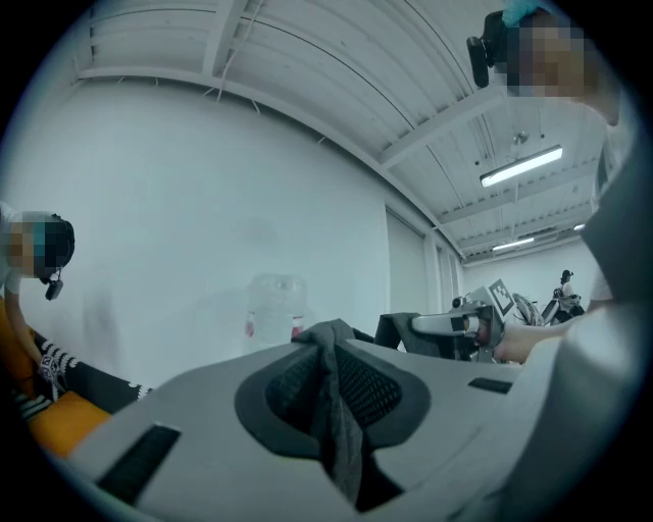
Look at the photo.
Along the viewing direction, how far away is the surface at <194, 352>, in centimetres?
around 53.2 cm
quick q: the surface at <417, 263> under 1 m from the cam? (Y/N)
N
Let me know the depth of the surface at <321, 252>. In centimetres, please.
around 106.3 cm
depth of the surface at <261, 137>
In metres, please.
around 0.980 m
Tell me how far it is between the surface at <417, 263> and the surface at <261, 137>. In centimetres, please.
around 270.1 cm
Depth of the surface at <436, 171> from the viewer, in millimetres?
around 1664 mm
